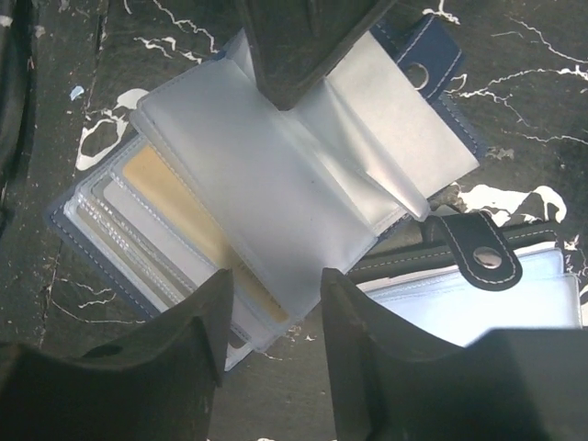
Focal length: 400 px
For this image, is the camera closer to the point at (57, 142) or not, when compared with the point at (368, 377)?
no

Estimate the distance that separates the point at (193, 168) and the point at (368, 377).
That's roughly 8.9 cm.

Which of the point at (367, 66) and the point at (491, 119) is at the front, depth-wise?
The point at (367, 66) is the nearer one.

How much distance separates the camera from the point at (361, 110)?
That's 14.7 cm.

